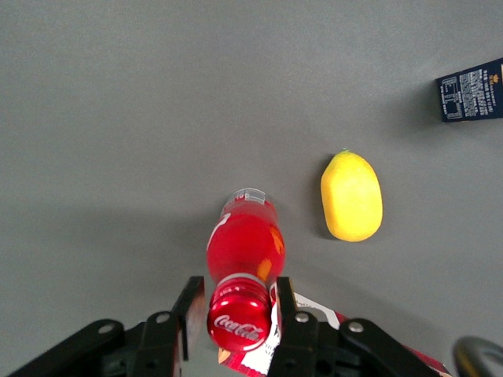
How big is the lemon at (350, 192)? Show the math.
Actual span ≈ 8.6 cm
Edges: (345, 148), (357, 241)
Span in pixels = √((357 - 345)² + (241 - 148)²) = 94 px
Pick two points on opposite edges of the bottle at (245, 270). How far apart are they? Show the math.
Actual span ≈ 4.3 cm
Edges: (208, 270), (281, 270)
Span in pixels = 281 - 208 = 73 px
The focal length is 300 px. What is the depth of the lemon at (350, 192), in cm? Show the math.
Depth = focal length × actual span / span in pixels = 300 × 8.6 / 94 = 27.4 cm
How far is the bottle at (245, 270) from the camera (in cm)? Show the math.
Depth = focal length × actual span / span in pixels = 300 × 4.3 / 73 = 17.7 cm
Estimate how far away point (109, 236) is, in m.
0.306
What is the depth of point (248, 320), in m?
0.126
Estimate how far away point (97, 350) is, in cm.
9.5
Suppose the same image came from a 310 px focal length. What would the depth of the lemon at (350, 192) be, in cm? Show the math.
Depth = focal length × actual span / span in pixels = 310 × 8.6 / 94 = 28.4 cm
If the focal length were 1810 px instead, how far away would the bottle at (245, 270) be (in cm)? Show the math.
Depth = focal length × actual span / span in pixels = 1810 × 4.3 / 73 = 106.6 cm
